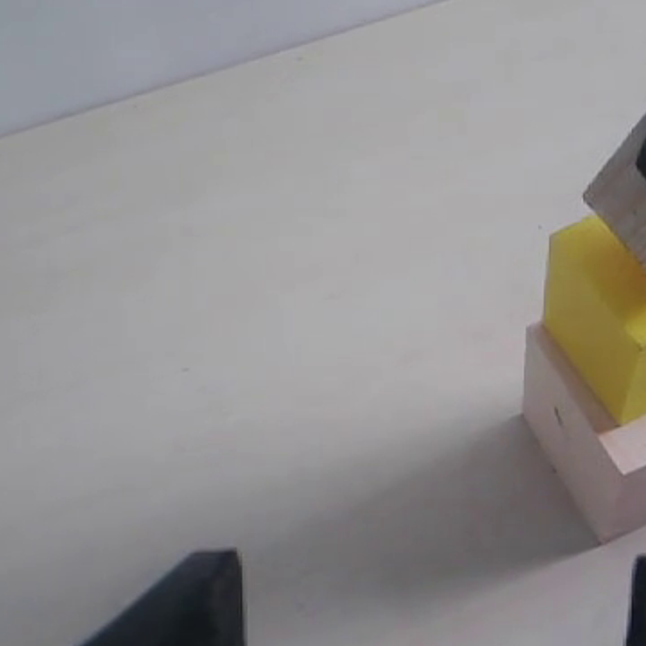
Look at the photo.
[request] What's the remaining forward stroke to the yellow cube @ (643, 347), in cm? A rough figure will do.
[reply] 19
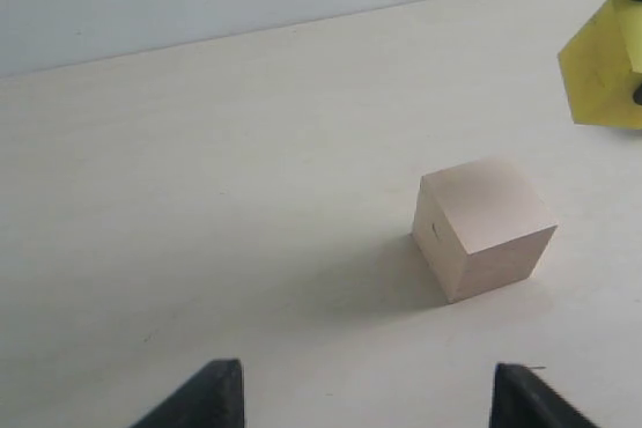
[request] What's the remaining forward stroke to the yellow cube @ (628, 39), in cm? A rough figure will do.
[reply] 24
